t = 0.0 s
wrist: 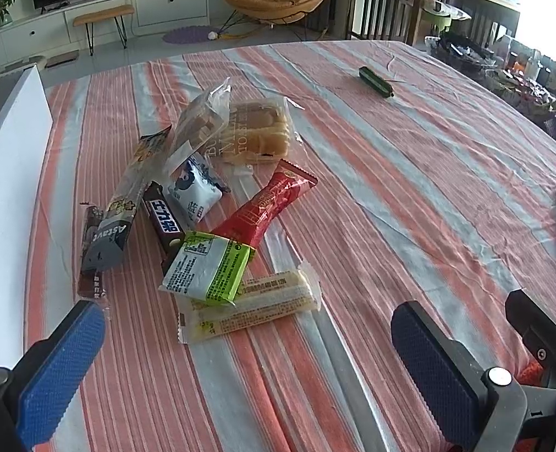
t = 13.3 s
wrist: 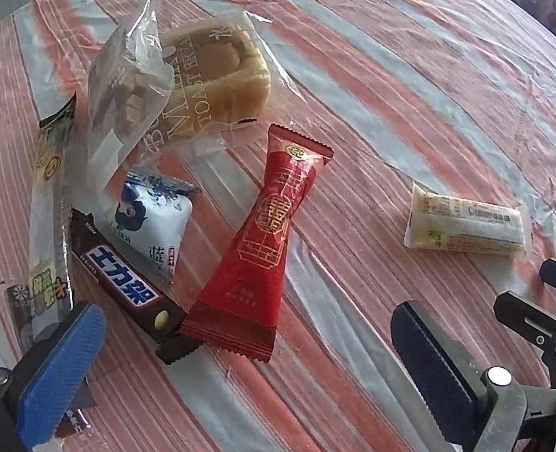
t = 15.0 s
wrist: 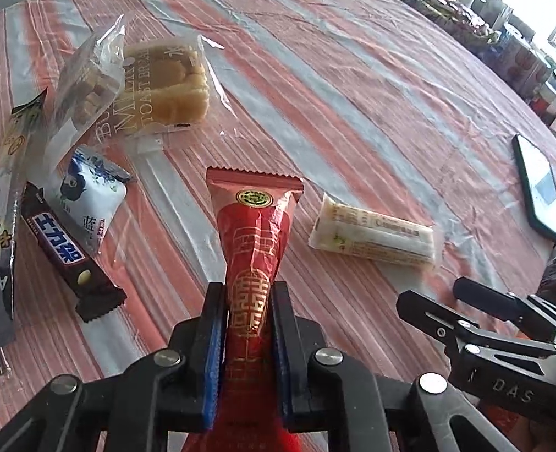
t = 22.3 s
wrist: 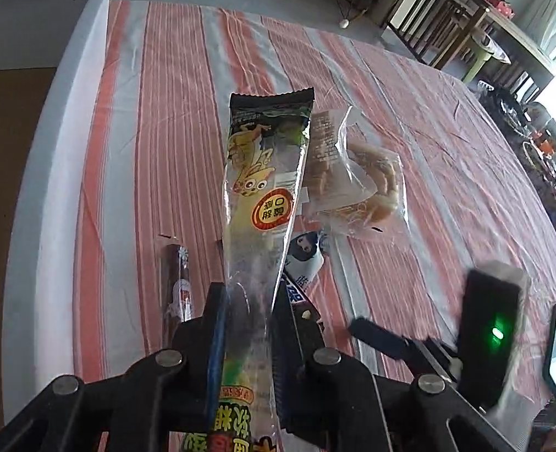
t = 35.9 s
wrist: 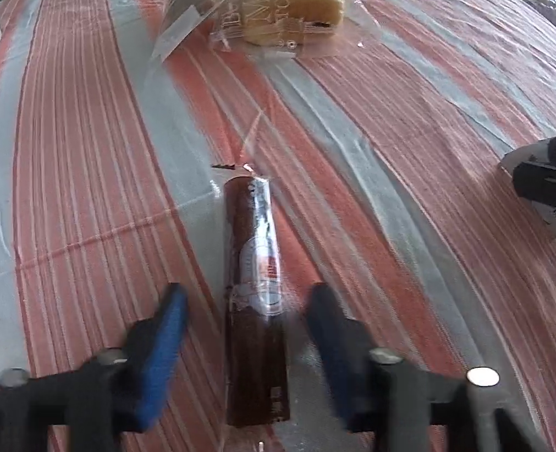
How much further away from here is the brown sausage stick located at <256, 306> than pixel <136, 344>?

3.0 cm.

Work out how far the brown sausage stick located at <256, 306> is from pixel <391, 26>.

26.6 cm.

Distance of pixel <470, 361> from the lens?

11.8 cm.

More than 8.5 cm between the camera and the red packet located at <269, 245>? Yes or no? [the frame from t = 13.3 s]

Yes.

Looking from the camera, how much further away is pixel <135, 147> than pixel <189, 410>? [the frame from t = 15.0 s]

17.1 cm.

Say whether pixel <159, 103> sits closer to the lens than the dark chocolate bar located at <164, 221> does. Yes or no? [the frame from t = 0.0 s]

No.

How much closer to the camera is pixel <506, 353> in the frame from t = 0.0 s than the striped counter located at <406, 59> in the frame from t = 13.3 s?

5.3 cm.

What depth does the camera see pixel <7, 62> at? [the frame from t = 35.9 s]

20.1 cm.

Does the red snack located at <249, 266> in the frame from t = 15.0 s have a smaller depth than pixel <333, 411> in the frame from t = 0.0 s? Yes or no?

Yes.

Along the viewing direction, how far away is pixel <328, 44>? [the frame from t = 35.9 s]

21.8 cm.

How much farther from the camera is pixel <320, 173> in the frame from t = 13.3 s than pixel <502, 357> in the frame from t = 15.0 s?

9.3 cm.

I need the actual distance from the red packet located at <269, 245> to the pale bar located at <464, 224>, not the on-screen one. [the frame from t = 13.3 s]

12.5 cm.

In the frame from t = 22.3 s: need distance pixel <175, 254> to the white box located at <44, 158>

11.3 cm.

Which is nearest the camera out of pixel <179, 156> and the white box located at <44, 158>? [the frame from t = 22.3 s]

The white box located at <44, 158>.

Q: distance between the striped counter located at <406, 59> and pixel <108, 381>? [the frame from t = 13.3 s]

33.8 cm.

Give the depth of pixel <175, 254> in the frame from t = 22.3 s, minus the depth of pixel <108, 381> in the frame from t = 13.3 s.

7.3 cm.

